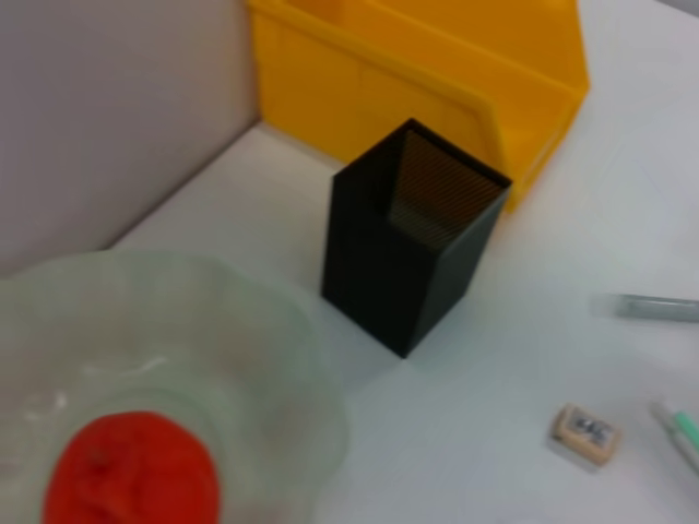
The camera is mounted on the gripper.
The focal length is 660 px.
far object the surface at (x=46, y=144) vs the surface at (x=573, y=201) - The surface at (x=573, y=201)
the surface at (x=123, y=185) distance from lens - 16.9in
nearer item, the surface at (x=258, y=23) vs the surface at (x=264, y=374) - The surface at (x=264, y=374)
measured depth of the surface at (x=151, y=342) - 15.5in
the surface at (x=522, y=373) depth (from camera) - 16.3in
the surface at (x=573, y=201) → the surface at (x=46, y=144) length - 14.4in
